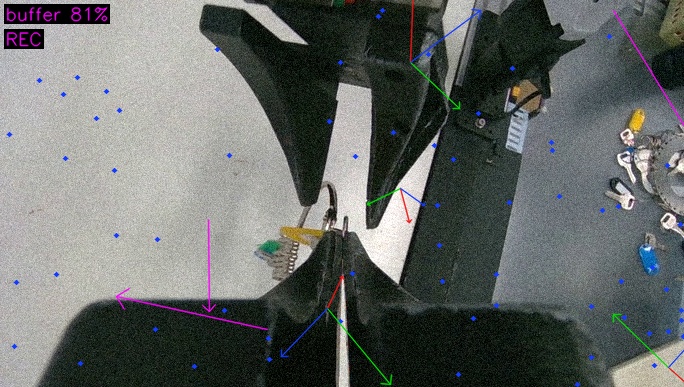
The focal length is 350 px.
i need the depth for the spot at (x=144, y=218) Approximately 38 cm.
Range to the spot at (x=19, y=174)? Around 36 cm.
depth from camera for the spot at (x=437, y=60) Looks like 13 cm.
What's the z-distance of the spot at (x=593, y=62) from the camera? About 58 cm from the camera.
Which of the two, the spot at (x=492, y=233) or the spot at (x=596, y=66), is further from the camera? The spot at (x=596, y=66) is farther.
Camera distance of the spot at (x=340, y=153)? The spot at (x=340, y=153) sits about 45 cm away.
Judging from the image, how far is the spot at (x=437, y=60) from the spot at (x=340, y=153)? I get 32 cm.
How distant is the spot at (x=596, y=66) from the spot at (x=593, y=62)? Approximately 1 cm.
